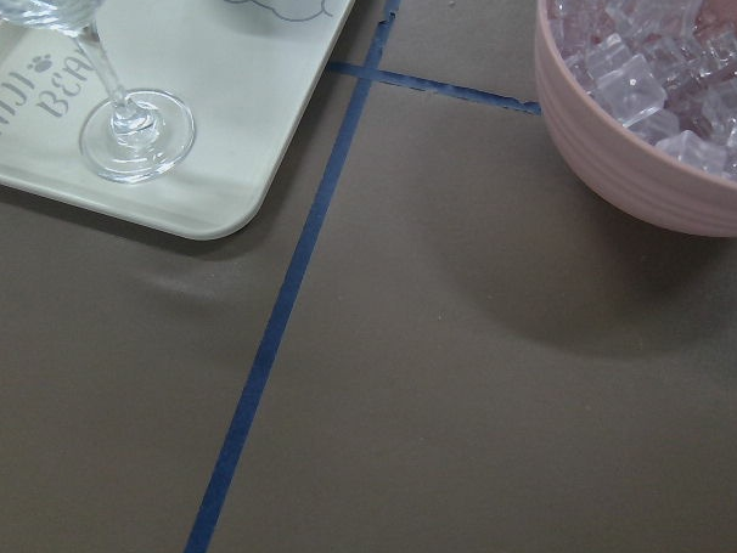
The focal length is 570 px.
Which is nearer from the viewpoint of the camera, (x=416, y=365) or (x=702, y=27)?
(x=416, y=365)

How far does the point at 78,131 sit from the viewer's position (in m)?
0.353

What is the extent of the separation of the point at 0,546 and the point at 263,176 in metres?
0.225

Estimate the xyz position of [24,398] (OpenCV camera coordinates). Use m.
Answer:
(-0.174, 0.062, 0.286)

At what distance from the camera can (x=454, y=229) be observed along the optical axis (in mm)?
326

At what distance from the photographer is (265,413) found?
0.283 m

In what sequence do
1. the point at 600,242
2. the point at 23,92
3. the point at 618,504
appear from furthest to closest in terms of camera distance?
the point at 23,92
the point at 600,242
the point at 618,504

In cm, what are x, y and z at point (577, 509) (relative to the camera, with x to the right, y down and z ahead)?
(9.8, 11.0, 26.5)

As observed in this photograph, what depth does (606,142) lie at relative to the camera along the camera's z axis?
0.816ft

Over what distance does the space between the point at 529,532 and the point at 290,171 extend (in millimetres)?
233

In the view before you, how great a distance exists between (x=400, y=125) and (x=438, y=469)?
0.206 metres

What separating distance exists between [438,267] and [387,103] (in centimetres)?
11.9

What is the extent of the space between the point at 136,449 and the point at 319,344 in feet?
0.335

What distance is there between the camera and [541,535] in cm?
26.1

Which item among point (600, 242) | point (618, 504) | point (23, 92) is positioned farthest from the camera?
point (23, 92)

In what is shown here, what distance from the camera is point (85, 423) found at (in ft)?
0.923

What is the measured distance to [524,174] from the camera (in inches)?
13.40

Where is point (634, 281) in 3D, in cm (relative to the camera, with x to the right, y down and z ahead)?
(14.7, 0.3, 31.2)

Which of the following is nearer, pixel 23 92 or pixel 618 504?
pixel 618 504

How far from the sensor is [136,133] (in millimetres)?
347

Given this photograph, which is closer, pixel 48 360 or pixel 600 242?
pixel 48 360

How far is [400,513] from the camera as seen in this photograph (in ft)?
0.868

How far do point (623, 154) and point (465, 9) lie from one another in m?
0.207
